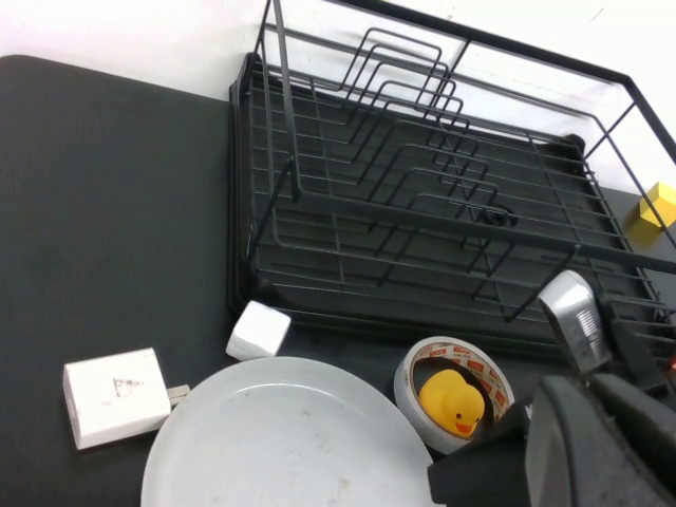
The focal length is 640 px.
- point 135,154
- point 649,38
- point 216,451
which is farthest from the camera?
point 649,38

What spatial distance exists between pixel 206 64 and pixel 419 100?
24.5 centimetres

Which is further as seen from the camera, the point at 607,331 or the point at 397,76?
the point at 397,76

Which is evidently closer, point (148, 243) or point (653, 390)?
point (653, 390)

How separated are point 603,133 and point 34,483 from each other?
2.358 ft

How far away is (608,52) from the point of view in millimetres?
710

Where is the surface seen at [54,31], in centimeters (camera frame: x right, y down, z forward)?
(-28.0, -23.1, 64.2)

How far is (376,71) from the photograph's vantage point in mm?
701

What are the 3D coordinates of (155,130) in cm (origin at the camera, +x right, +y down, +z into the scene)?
(-17.1, -12.7, 61.4)

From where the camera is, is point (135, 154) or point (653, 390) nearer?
point (653, 390)

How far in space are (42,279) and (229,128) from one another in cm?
26.6

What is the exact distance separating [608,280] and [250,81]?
0.427 m

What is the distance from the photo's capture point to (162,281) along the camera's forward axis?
49.1 cm

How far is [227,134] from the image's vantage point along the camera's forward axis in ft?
2.122

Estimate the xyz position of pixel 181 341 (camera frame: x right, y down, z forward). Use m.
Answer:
(-0.110, 0.057, 0.459)

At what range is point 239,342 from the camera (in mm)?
443

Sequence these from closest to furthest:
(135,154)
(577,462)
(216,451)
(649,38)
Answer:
(577,462)
(216,451)
(135,154)
(649,38)

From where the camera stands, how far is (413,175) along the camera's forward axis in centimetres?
68.0

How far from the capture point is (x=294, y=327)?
499 millimetres

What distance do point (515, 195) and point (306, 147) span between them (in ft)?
0.812

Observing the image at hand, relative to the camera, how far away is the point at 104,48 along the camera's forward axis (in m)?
0.661

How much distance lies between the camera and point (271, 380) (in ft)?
1.475

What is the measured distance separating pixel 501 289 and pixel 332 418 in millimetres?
231
